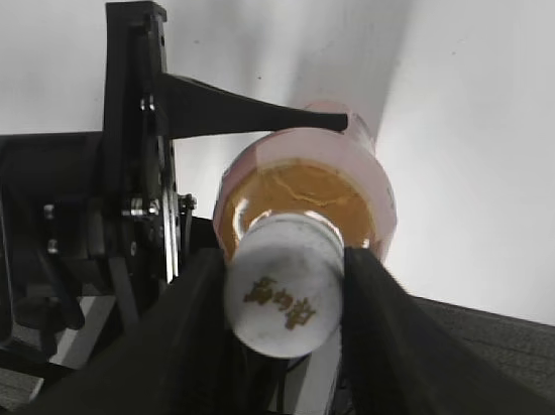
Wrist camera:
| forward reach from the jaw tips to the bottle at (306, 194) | 3cm |
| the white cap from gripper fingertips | 1cm |
